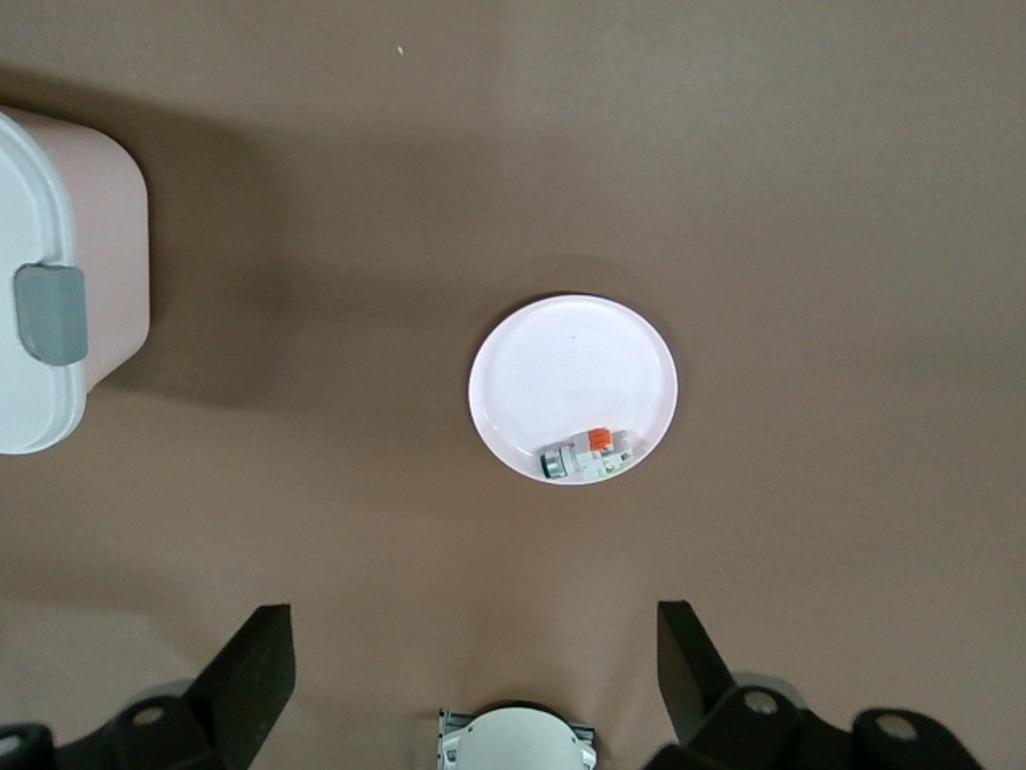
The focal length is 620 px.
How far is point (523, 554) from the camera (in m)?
0.647
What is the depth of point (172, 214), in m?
0.517
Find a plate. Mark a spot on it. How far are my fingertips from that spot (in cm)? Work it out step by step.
Where the fingertips would meet: pixel (475, 613), depth ≈ 16.4 cm
Plate: pixel (574, 364), depth ≈ 55.6 cm
Ahead = object depth - fingertip depth = 55.6 - 16.4 = 39.2 cm
Right of the fingertips ≈ 6.3 cm
Down from the fingertips ≈ -8.0 cm
Straight-line distance = sqrt(ahead^2 + right^2 + down^2) = sqrt(39.2^2 + 6.3^2 + (-8.0)^2) = 40.5 cm
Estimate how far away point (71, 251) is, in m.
0.385
